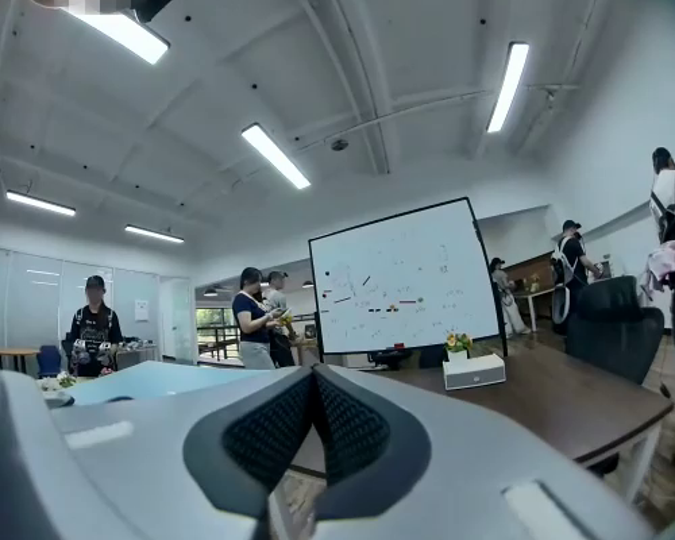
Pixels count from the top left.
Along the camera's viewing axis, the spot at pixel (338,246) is 158.0 cm out.
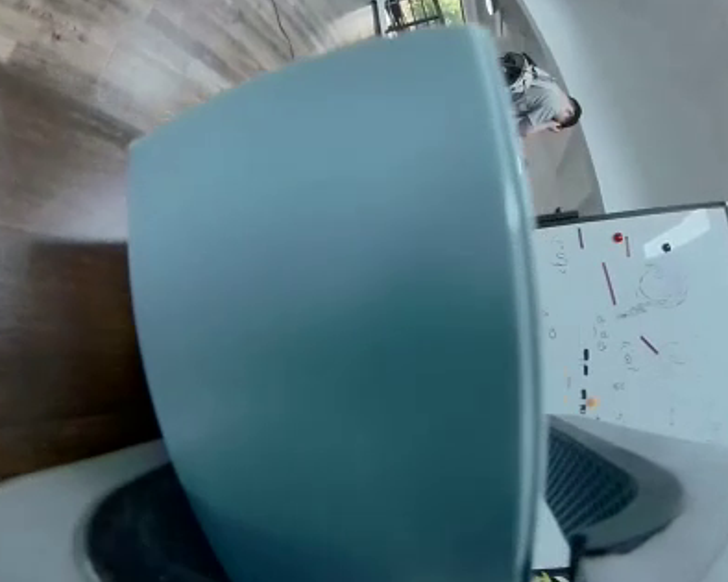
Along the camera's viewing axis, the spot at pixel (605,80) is 215.2 cm out.
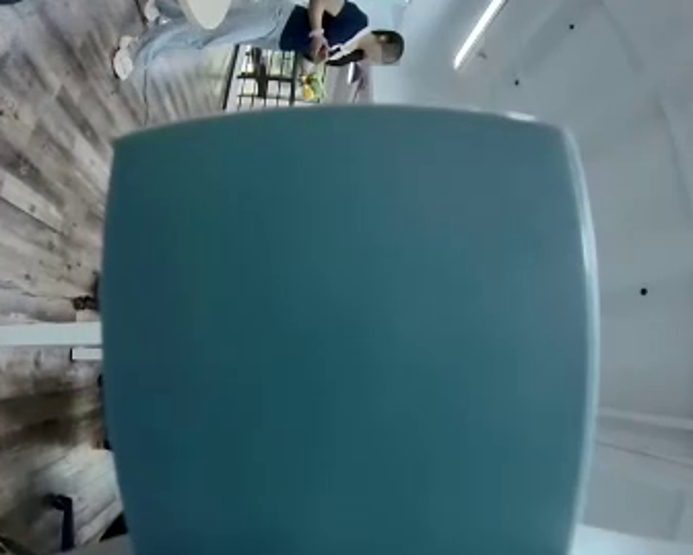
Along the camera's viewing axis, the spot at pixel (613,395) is 212.3 cm out.
